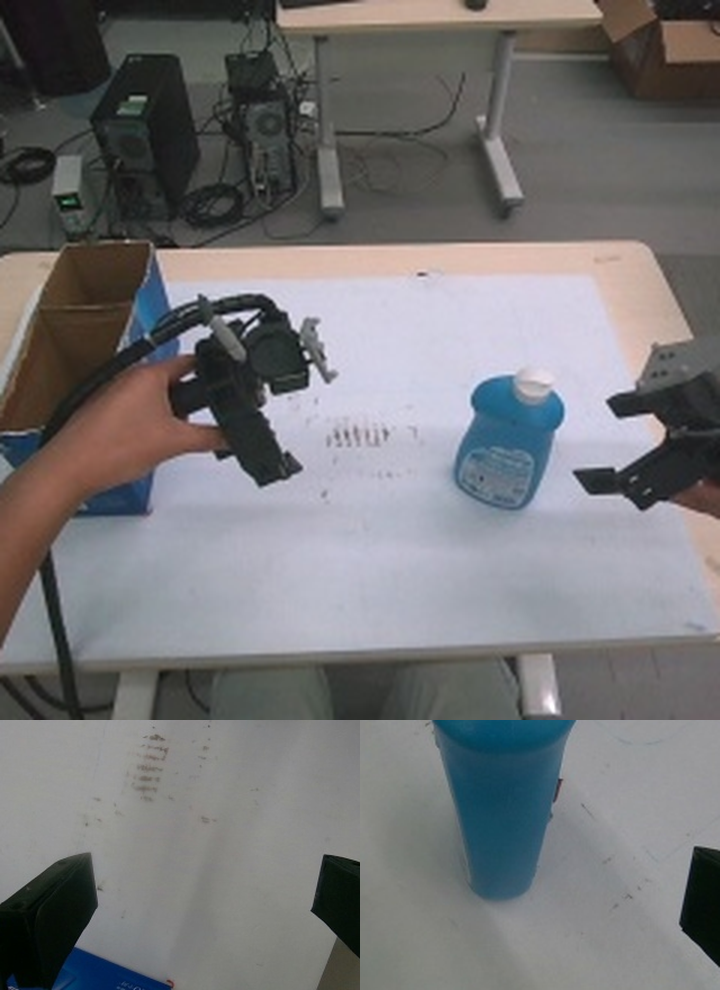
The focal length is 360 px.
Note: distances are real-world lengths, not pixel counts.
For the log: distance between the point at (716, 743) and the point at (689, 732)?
approx. 2.1 centimeters

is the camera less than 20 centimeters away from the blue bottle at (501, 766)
yep

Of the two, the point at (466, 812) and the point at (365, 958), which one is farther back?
the point at (365, 958)

